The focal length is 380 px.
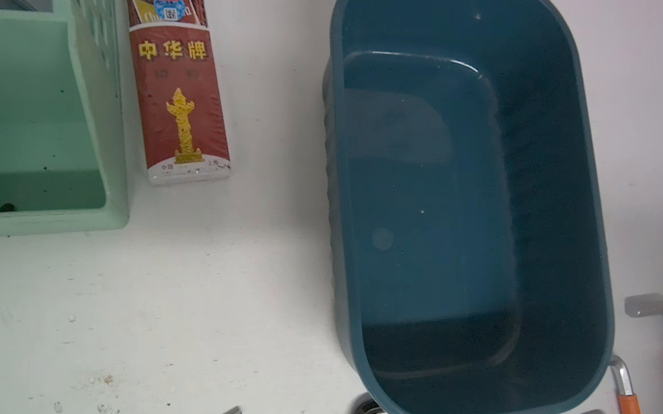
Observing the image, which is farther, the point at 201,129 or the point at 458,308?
the point at 458,308

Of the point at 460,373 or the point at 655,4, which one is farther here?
the point at 655,4

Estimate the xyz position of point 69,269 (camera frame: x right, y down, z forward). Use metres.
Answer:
(-0.151, 0.034, 0.212)

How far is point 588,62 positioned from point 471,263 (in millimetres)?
217

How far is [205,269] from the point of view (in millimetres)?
233

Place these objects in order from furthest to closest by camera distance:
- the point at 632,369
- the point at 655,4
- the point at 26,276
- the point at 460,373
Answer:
1. the point at 655,4
2. the point at 632,369
3. the point at 460,373
4. the point at 26,276

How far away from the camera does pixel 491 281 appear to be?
11.19 inches

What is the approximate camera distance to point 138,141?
0.24 meters

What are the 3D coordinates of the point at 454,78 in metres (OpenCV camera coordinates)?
(0.092, -0.089, 0.310)

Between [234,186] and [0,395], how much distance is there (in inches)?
6.58

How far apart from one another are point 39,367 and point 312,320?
0.513 ft

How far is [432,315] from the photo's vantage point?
265 millimetres

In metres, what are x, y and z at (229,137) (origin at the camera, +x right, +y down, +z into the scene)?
(-0.068, -0.041, 0.257)

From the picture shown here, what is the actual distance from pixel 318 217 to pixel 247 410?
124 mm

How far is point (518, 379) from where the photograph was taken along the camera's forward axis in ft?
0.82

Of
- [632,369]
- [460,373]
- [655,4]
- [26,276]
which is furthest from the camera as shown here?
[655,4]

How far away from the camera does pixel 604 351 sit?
0.736ft

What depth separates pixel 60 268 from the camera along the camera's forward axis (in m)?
0.21

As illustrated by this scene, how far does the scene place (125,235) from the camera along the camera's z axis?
22.5 cm

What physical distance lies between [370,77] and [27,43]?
201mm

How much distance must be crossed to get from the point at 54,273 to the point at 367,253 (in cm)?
18.9

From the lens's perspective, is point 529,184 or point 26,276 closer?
point 26,276

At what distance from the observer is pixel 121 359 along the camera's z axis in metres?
0.21
